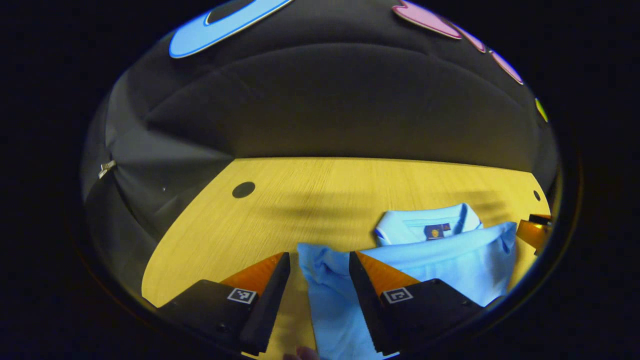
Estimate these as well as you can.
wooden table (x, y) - (310, 199)
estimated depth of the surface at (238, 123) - 268 mm
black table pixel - Black table not visible
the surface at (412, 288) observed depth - 63 mm
